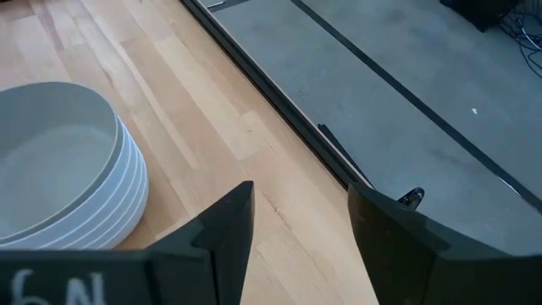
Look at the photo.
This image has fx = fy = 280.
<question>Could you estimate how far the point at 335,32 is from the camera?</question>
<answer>~192.6 centimeters</answer>
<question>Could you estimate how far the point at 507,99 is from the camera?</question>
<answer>~178.5 centimeters</answer>
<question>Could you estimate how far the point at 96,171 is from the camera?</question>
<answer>~29.5 centimeters</answer>
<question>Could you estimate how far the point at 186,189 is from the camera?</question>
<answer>~35.7 centimeters</answer>
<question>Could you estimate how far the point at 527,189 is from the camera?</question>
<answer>~145.8 centimeters</answer>
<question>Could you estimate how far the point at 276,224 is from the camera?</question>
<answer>~34.7 centimeters</answer>
